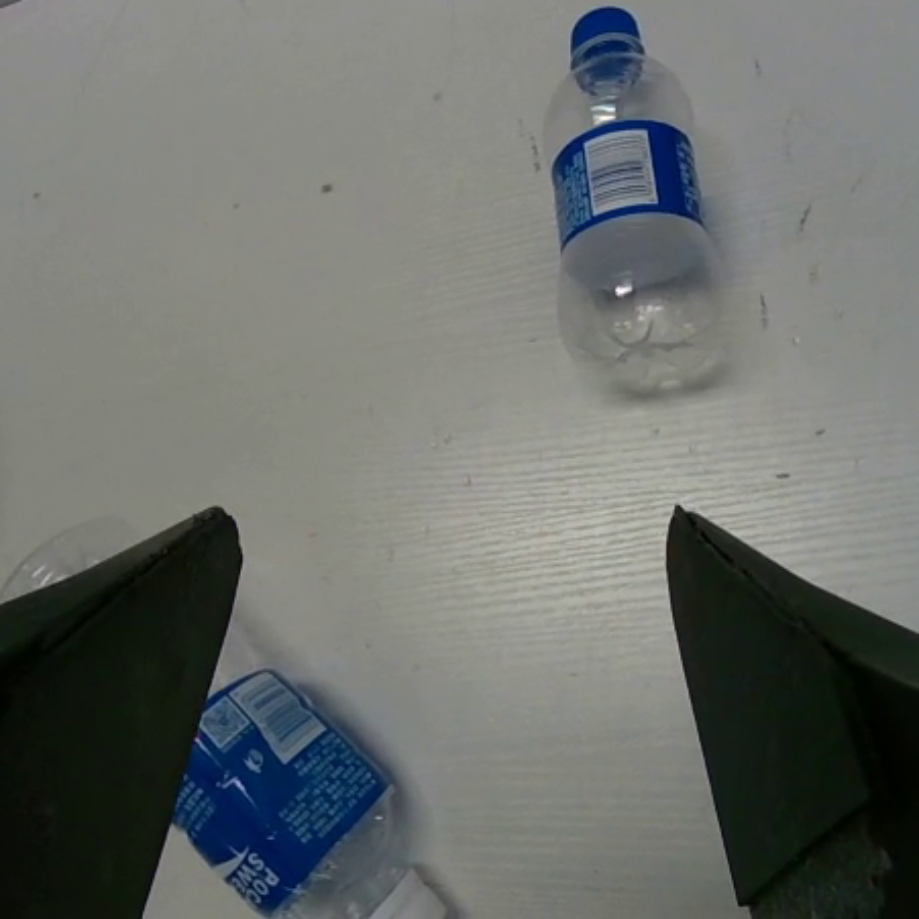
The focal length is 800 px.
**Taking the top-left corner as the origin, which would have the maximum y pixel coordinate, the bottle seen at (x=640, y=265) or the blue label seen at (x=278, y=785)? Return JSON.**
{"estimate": "the blue label"}

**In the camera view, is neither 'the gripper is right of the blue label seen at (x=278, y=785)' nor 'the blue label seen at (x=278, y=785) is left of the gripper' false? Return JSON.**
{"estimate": "yes"}

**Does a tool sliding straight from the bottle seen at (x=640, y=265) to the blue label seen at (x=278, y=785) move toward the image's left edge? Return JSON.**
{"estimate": "yes"}

